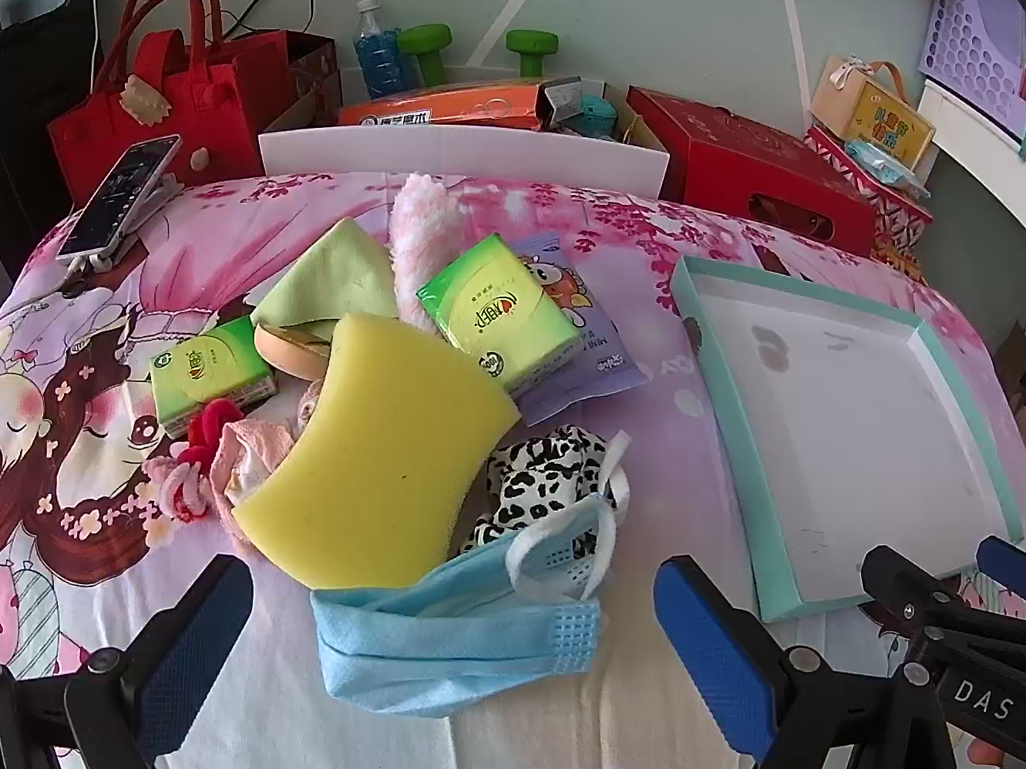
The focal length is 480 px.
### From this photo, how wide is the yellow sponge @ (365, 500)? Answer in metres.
0.060 m.

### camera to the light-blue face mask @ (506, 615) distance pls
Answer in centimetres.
11.2 cm.

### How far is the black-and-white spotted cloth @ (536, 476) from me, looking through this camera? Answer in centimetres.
16.7 cm.

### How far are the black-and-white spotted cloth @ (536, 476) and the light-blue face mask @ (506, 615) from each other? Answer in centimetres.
6.5 cm.

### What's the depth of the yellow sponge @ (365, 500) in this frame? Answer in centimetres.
14.9 cm.

